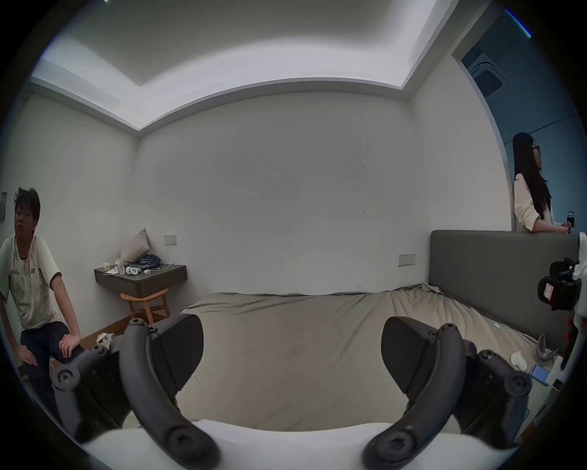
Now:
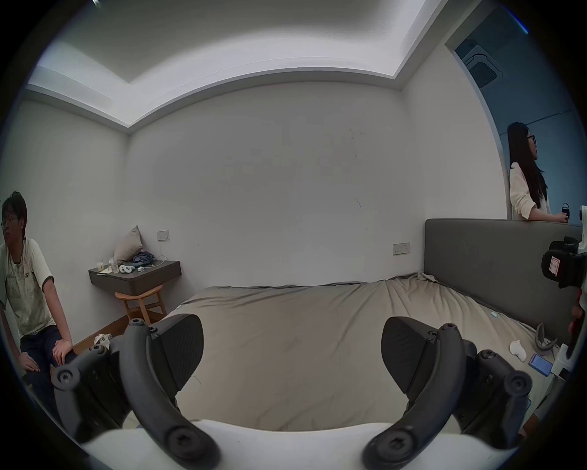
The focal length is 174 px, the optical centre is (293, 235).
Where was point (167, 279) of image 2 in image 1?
[172, 283]
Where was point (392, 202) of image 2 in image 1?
[398, 213]
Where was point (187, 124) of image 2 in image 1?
[198, 131]
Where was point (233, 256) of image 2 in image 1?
[240, 263]
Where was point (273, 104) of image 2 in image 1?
[283, 113]
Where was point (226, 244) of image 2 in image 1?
[233, 251]
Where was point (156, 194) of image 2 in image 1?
[164, 198]
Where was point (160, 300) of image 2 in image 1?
[165, 304]
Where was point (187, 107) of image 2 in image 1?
[198, 114]
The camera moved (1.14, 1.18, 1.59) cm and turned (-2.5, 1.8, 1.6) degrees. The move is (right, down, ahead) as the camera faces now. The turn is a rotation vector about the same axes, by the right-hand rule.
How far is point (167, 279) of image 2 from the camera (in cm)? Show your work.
Match in image 1: (172, 283)
Lens distortion: too large to triangulate
Depth by eye ≈ 119.3 cm
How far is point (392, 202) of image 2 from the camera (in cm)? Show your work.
Match in image 1: (398, 213)
Lens distortion: too large to triangulate
Depth by eye ≈ 127.5 cm
